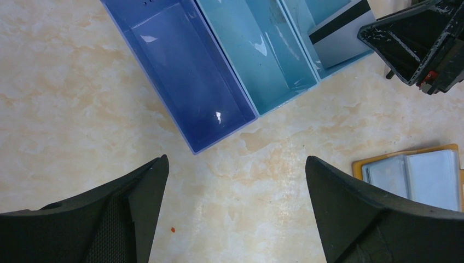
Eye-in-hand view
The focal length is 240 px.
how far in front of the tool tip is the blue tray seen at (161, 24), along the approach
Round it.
20 centimetres
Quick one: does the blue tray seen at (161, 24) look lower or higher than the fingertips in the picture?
Higher
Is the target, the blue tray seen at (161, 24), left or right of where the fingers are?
Left
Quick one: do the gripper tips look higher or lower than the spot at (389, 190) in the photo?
Higher
